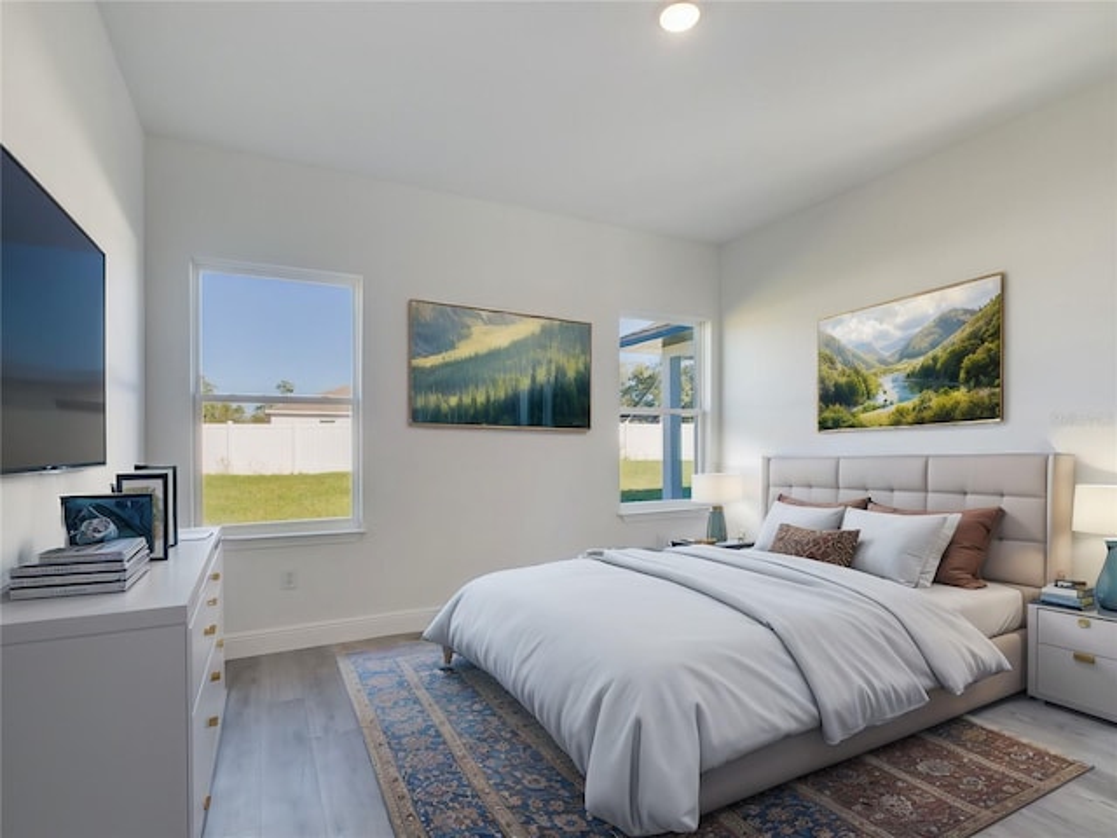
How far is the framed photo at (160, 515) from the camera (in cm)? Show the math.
Edges: (146, 470), (154, 559)
Actual size ≈ 32.7 cm
Apparent size = √((154 − 146)² + (559 − 470)²) = 89 px
Focal length ≈ 590 px
Distance = focal length × actual size / apparent size = 590 × 32.7 / 89 = 216.8 cm
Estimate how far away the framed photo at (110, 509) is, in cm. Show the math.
Edges: (62, 522), (154, 524)
Actual size ≈ 30.2 cm
Apparent size = √((154 − 62)² + (524 − 522)²) = 92 px
Distance = focal length × actual size / apparent size = 590 × 30.2 / 92 = 193.7 cm
